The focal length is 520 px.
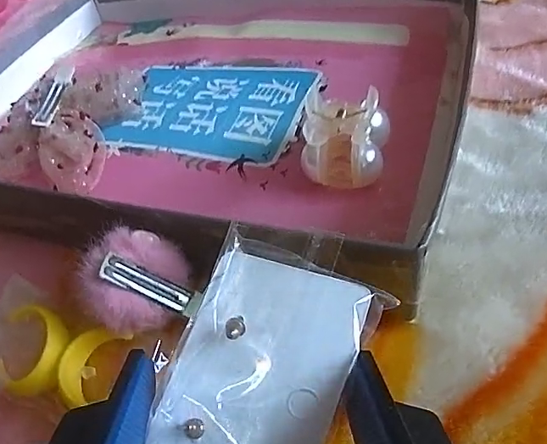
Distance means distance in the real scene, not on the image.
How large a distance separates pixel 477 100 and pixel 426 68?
0.038 m

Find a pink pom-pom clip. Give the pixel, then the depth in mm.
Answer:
(131, 286), 170 mm

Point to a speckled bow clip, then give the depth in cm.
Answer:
[68, 147], 25.2 cm

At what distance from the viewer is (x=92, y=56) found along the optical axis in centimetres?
36.4

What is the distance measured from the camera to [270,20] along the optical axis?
1.139 ft

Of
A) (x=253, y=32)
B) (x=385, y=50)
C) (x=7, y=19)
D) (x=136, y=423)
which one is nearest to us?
(x=136, y=423)

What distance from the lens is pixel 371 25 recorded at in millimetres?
323

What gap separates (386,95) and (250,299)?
0.184 m

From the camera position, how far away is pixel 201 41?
13.67 inches

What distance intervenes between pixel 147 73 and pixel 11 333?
0.663 feet

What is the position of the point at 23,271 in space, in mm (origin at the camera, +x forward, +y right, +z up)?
(225, -118, -23)

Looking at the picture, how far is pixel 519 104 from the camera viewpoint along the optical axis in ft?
0.831

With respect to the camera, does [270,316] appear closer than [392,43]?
Yes

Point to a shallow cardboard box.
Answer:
[433,192]

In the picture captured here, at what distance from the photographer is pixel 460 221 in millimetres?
206

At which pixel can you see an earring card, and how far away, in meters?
[264,400], 0.110 meters

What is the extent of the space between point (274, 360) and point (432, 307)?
0.088 meters

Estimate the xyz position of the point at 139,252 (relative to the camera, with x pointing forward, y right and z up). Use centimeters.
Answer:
(17.3, -4.6, -1.0)

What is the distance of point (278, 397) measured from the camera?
0.110 meters

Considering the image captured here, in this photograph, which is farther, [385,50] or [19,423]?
[385,50]

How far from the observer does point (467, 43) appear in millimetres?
249
